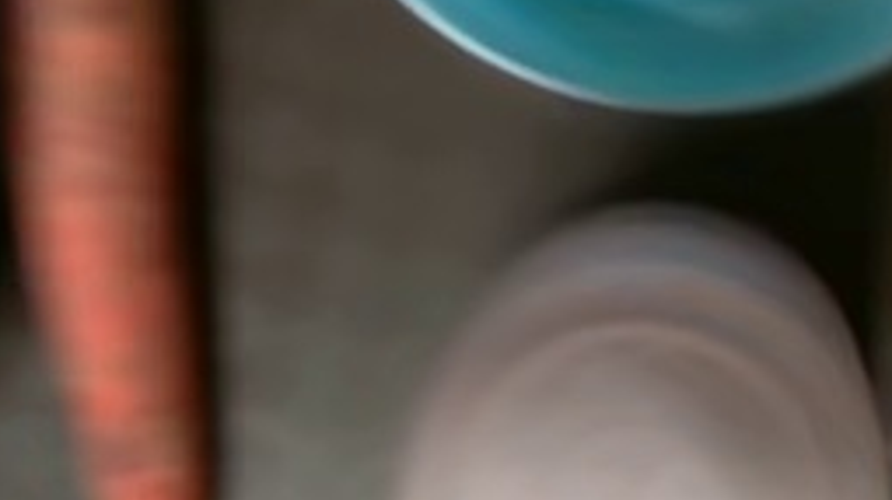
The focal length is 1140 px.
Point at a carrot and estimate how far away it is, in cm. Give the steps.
Position in the image: (96, 138)
Edge pixels: (19, 236), (180, 223)
Apparent size = sqrt((180 - 19)^2 + (236 - 223)^2) = 162 px
Real size ≈ 2.7 cm
Distance from the camera = focal length * real size / apparent size = 1140 * 2.7 / 162 = 19.0 cm
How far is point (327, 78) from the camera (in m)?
0.213
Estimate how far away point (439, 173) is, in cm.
21.1
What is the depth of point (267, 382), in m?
0.214
